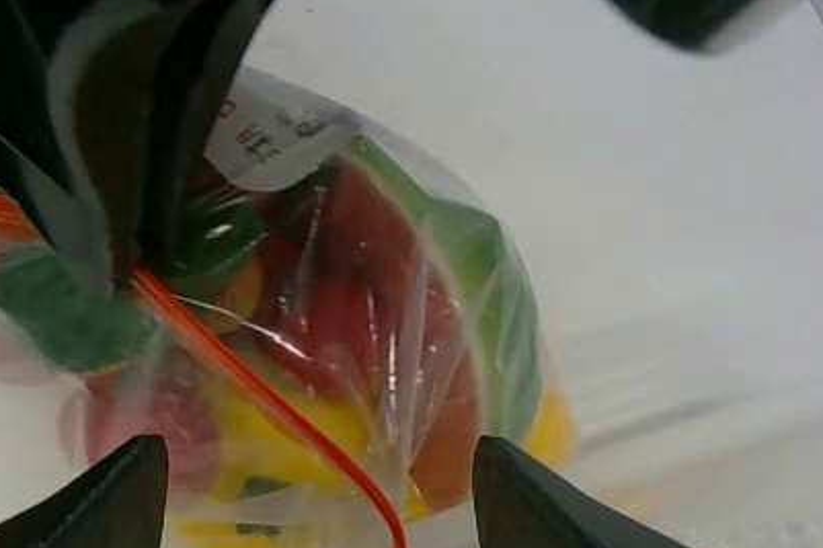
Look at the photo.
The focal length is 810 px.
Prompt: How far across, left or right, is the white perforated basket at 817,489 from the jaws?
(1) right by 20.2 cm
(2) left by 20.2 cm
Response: 1

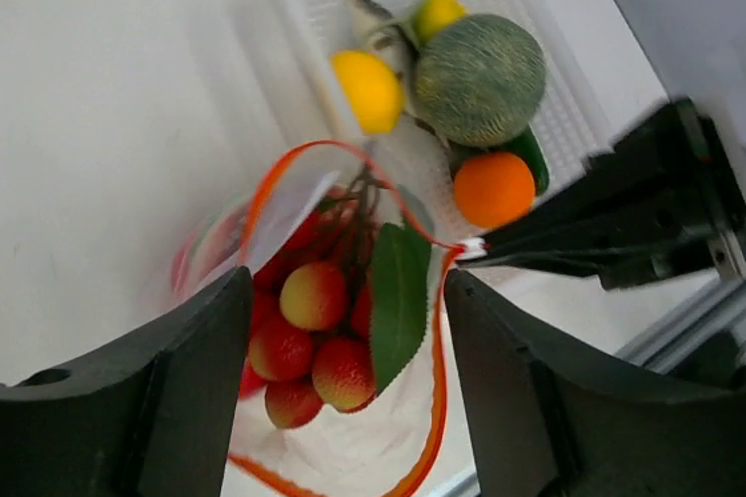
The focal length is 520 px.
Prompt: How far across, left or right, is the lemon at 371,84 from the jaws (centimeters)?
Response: Right by 1.1 cm

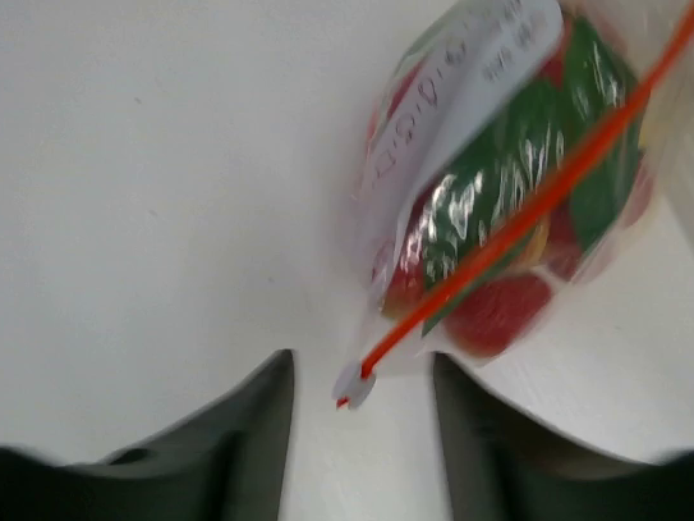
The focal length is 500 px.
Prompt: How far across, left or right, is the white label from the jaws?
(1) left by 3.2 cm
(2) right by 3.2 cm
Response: 2

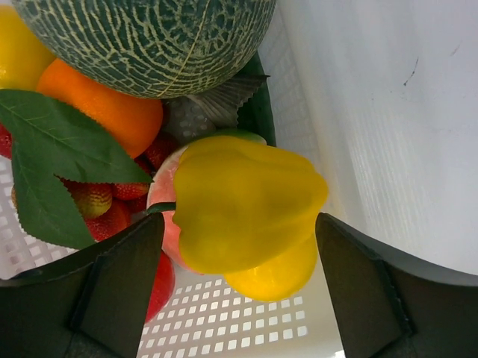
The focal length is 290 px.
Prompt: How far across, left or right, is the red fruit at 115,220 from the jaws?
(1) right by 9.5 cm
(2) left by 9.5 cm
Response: 2

